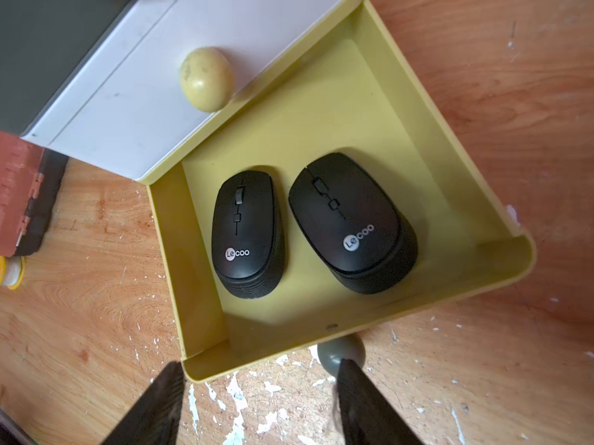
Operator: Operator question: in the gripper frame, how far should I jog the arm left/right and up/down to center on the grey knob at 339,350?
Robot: 4.4 cm right / 4.2 cm down.
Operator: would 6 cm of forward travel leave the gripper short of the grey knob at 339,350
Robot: No.
